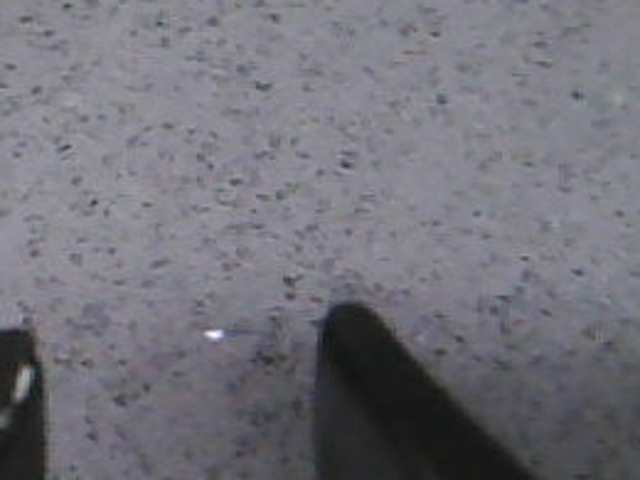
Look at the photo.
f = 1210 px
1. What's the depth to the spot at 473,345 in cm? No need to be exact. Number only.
26
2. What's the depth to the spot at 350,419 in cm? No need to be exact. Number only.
10
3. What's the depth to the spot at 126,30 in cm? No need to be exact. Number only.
27
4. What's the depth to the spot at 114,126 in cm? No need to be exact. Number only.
26
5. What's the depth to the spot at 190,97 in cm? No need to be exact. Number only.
27
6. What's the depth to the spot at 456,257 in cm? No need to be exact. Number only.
26
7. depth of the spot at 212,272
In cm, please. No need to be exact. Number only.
25
